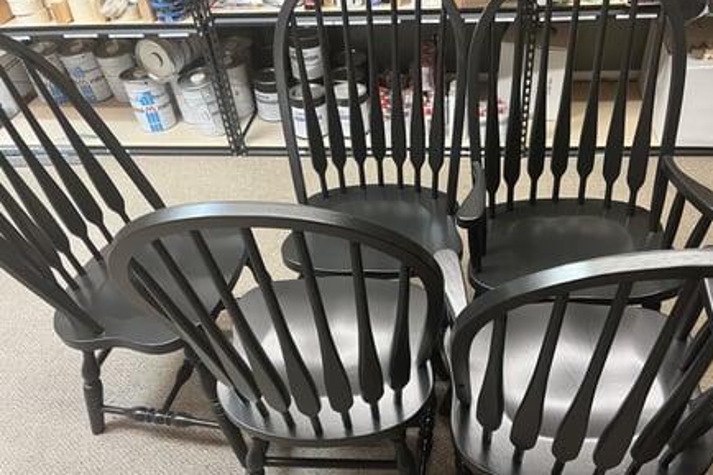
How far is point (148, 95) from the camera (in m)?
2.54
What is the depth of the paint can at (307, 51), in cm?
238.3
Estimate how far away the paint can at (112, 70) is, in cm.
261.1
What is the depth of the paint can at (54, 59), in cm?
261.7
